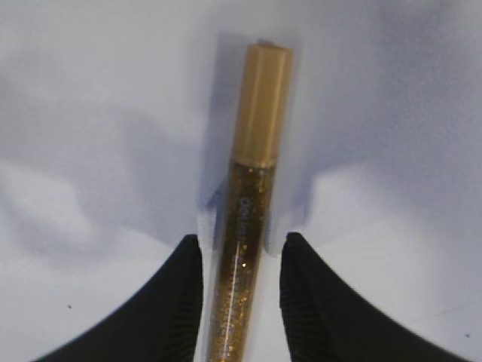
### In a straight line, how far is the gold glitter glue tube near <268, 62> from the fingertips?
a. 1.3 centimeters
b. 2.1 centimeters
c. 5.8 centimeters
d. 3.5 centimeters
c

